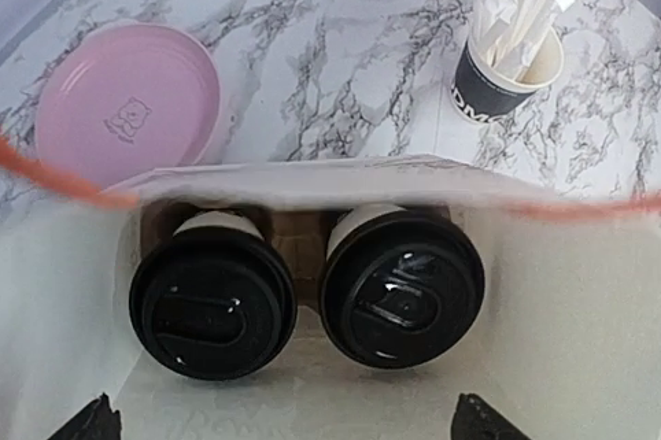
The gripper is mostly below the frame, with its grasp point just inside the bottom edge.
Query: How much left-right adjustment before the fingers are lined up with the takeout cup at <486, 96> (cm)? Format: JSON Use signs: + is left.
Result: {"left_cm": -17.7}
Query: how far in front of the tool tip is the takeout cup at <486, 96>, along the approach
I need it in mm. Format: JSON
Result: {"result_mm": 309}
